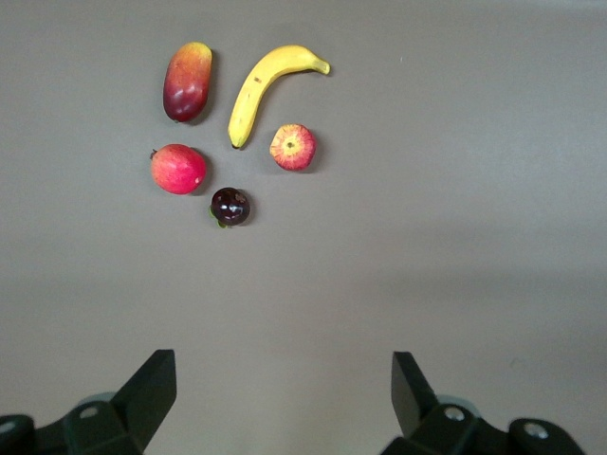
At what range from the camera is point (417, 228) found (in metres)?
0.594

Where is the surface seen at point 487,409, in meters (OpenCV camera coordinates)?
(0.311, 0.306, 0.625)

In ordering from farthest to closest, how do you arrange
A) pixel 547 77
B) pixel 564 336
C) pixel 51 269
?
pixel 51 269
pixel 564 336
pixel 547 77

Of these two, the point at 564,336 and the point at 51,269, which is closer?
the point at 564,336

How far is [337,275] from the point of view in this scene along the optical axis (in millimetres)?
613

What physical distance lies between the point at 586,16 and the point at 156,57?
2.167 feet

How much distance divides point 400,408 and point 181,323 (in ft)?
1.890

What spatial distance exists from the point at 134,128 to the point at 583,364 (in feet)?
2.762

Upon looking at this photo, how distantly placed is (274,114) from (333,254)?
0.809 ft

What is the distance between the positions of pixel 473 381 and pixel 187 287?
0.515 m

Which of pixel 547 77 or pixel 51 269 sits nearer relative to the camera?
pixel 547 77

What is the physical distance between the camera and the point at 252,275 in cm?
62.3

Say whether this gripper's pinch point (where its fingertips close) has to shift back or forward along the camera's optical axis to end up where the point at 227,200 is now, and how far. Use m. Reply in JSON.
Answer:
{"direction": "forward", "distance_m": 0.397}

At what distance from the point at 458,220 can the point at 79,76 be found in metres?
0.664

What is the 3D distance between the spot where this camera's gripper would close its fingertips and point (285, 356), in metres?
0.499

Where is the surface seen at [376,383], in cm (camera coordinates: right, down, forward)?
(12.0, 26.2, 63.2)

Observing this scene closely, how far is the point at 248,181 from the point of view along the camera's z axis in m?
0.605

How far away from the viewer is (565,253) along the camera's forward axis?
58.3 centimetres

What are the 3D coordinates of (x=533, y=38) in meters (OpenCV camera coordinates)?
(0.342, -0.292, 0.549)

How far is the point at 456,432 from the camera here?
0.096 m

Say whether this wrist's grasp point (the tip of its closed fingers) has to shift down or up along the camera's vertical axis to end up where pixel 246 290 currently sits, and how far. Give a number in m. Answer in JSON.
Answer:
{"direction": "down", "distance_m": 0.038}

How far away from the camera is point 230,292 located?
2.066 ft

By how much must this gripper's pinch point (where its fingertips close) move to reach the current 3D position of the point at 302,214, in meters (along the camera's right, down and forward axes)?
(0.003, -0.090, 0.441)

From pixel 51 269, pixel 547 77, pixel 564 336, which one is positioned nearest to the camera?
pixel 547 77

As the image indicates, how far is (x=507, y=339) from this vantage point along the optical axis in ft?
1.991

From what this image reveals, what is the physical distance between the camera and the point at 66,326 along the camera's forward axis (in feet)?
2.155
